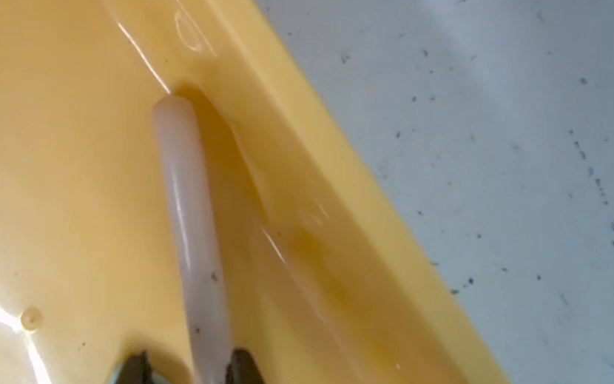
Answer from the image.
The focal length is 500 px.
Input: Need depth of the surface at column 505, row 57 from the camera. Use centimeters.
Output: ~15.2 centimeters
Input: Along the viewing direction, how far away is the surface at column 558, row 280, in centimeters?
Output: ~16.7 centimeters
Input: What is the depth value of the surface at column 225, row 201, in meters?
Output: ~0.133 meters
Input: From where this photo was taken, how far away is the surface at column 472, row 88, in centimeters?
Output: ~15.1 centimeters
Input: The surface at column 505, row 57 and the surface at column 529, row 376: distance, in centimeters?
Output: ~8.4 centimeters
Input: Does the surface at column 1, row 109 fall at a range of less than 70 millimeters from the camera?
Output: nope
